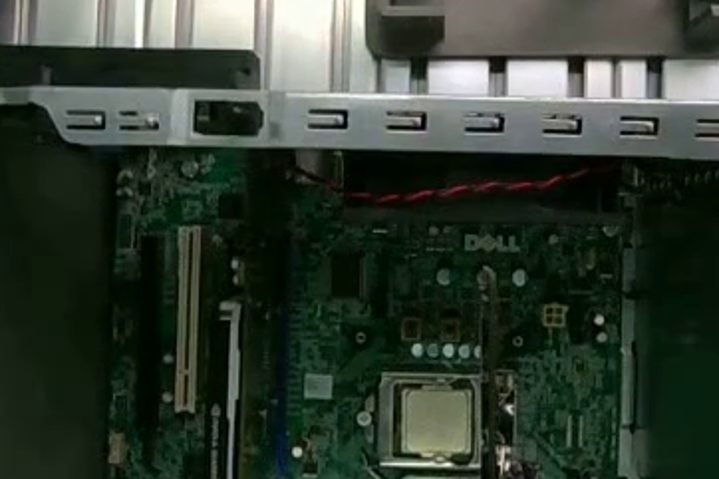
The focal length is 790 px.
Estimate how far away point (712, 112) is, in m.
0.224
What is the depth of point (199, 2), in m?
0.392
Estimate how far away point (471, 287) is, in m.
0.377
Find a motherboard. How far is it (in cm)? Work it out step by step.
Pixel: (310, 340)
Edge pixels: (112, 395), (620, 409)
Size in pixels = sqrt((620 - 112)^2 + (409 - 395)^2) = 508 px
Real size: about 24.3 cm
Distance = focal length * real size / size in pixels = 790 * 24.3 / 508 = 37.8 cm
